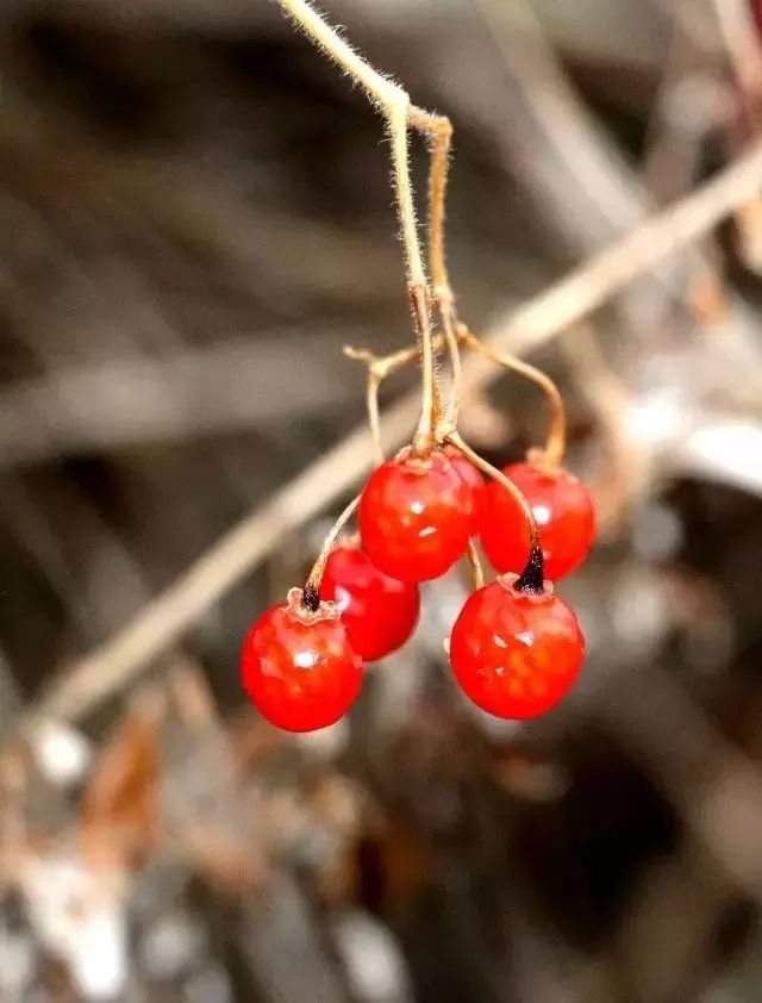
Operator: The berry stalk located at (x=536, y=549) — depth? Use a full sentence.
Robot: The estimated depth of the berry stalk located at (x=536, y=549) from the camera is 10.0 cm.
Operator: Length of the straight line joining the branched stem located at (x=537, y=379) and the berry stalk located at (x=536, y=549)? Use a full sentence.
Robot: A string stretched from the branched stem located at (x=537, y=379) to the berry stalk located at (x=536, y=549) would measure 1.6 cm.
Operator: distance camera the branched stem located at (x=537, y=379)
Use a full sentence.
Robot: The distance between the camera and the branched stem located at (x=537, y=379) comes out to 11.1 cm.
